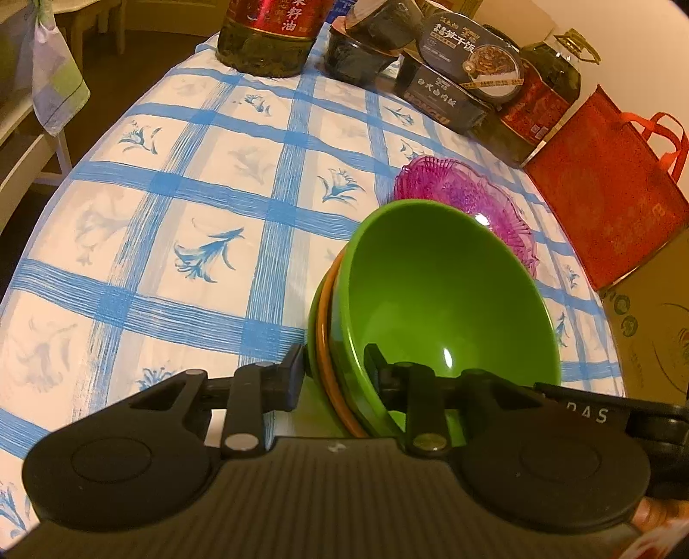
The spot at pixel (439, 90) appears at a camera distance of 19.4in.
The spot at pixel (101, 360) has a depth from the camera of 6.5in.
The distance of the spot at pixel (233, 187) from the spot at pixel (207, 369) is about 6.5in.
The spot at pixel (439, 48) is at a depth of 17.7in.
Along the camera's viewing axis, the spot at pixel (233, 187) is 11.0in out.
